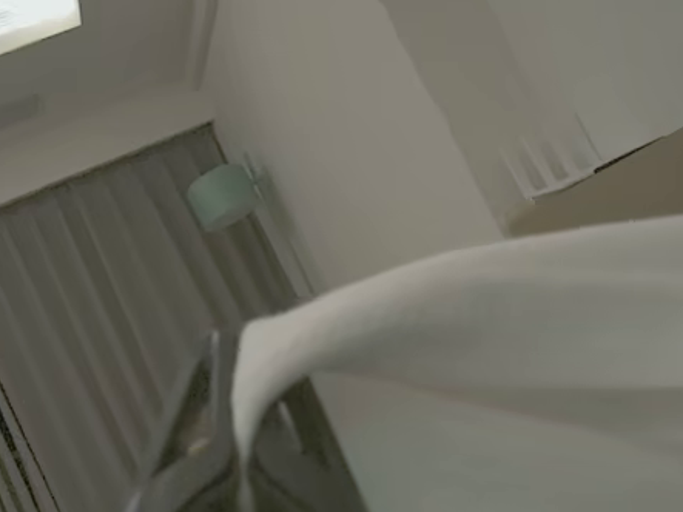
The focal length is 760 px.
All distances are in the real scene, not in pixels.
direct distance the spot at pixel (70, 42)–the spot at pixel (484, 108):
73.5 inches.
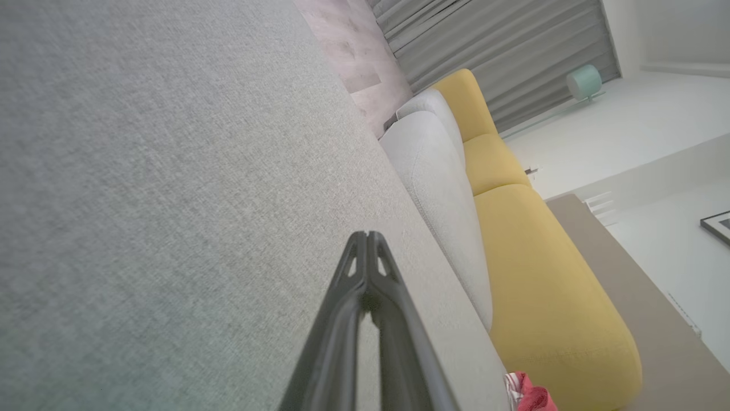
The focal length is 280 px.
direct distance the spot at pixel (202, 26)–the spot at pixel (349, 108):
7.7 inches.
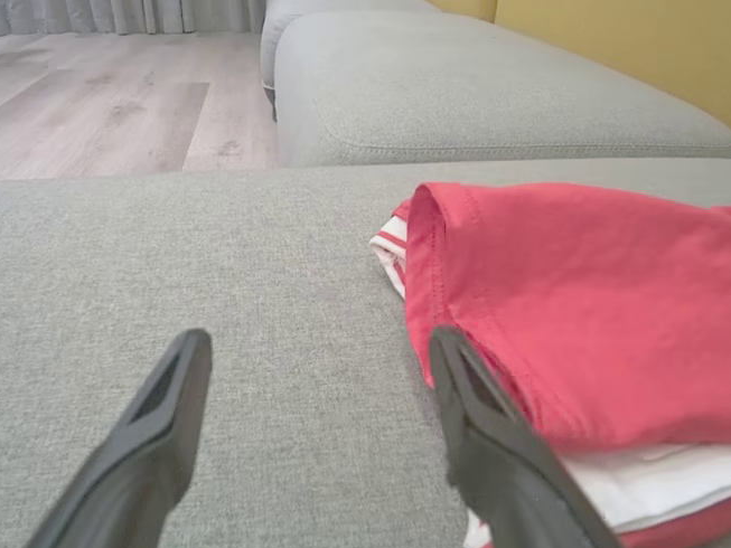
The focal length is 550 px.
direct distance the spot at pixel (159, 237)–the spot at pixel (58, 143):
59.7 inches.
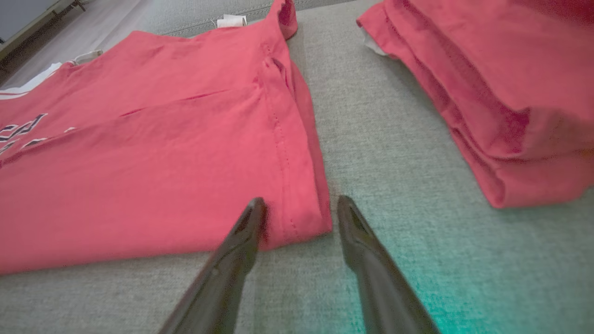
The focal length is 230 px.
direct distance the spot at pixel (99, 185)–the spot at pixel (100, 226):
1.1 inches.
